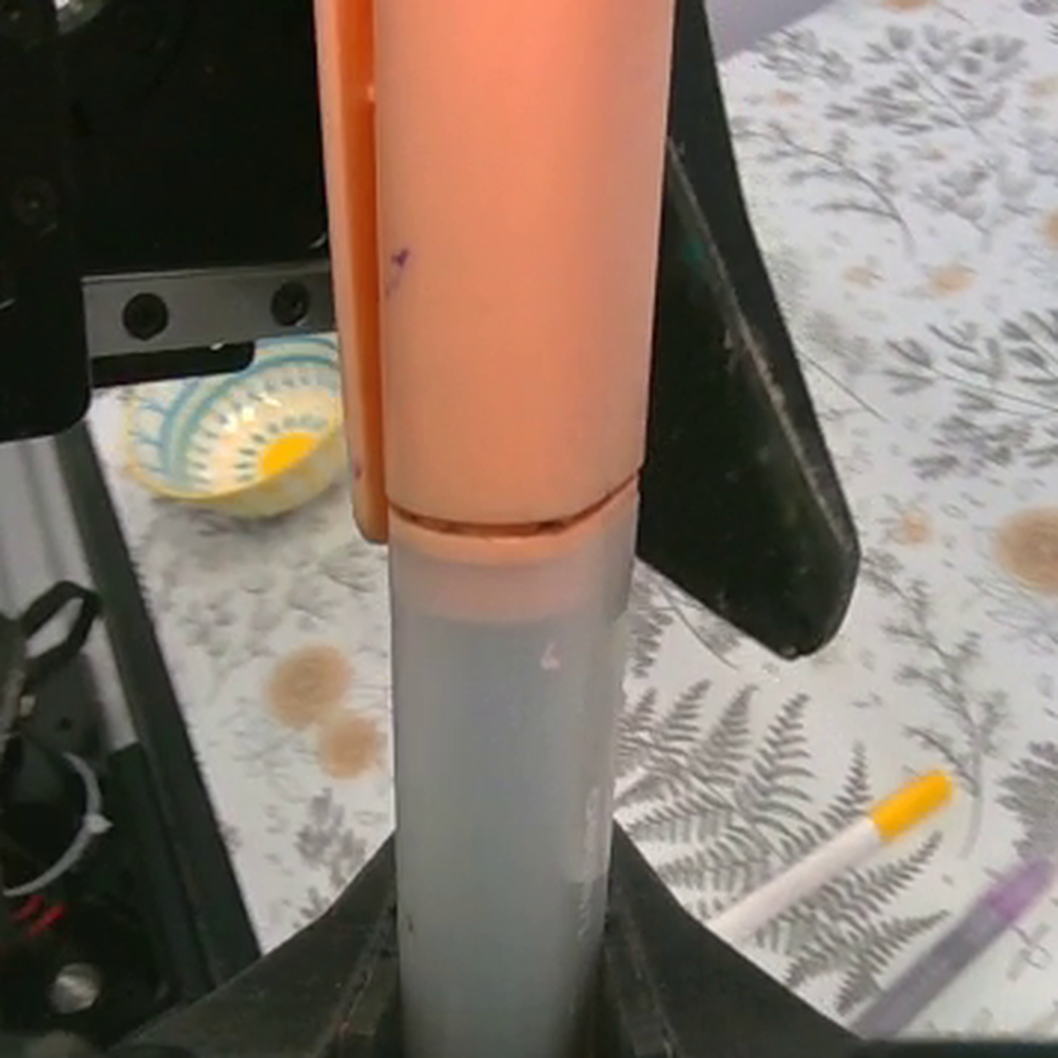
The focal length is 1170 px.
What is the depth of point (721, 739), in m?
0.434
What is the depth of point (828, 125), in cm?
60.2
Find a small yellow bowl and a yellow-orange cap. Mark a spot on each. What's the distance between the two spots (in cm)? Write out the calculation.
Small yellow bowl: pixel (244, 443), depth ≈ 57.3 cm
Yellow-orange cap: pixel (929, 792), depth ≈ 39.4 cm
Difference across the image ≈ 31.6 cm
Depth difference = 57.3 − 39.4 = 17.9 cm
Straight-line distance = √(difference across the image² + depth difference²) = √(31.6² + 17.9²) = 36.3 cm
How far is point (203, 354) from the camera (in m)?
0.159
